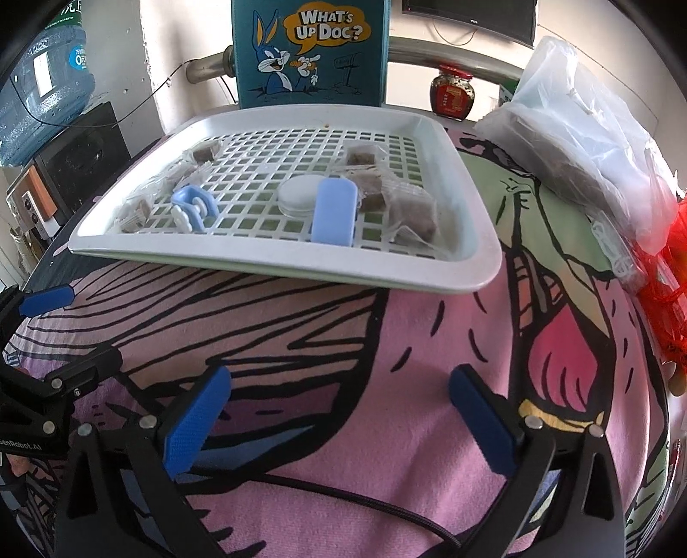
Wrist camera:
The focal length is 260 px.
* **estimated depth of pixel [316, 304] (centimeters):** 13.7
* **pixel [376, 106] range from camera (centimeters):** 34.6
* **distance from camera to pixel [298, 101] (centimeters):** 36.2
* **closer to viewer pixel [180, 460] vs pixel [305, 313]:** pixel [180, 460]
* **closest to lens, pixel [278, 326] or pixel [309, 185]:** pixel [278, 326]
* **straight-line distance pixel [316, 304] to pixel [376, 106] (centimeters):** 37.4
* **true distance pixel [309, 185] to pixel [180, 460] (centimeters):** 16.4
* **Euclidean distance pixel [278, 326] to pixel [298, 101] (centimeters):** 41.4
